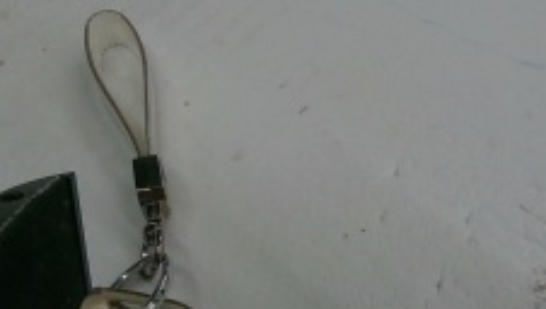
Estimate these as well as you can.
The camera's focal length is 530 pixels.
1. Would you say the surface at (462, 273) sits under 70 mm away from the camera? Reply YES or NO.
NO
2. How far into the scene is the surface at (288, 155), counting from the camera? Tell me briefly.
Roughly 187 mm.
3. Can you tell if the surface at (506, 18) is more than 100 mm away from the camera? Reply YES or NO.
YES
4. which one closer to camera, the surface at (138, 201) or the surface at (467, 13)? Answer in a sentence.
The surface at (138, 201) is in front.
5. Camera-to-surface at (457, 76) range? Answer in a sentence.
The camera is 210 mm from the surface at (457, 76).
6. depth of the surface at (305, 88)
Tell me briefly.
205 mm.
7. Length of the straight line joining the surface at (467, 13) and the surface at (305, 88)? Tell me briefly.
86 mm or so.
